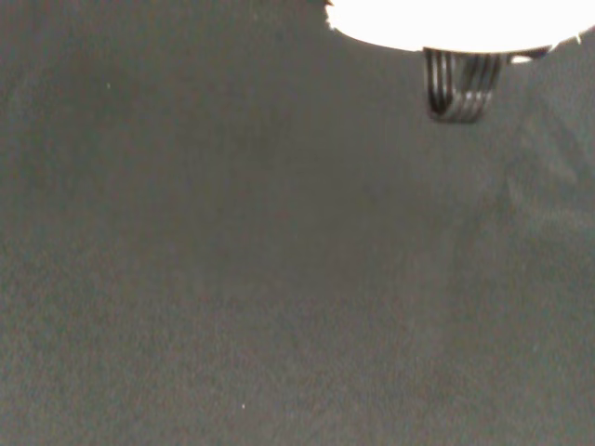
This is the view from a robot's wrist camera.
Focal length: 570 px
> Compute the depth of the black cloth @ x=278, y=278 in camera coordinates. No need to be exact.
I'd say 27cm.
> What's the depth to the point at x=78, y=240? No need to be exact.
Roughly 27cm.
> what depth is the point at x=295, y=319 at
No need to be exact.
Depth: 27cm.
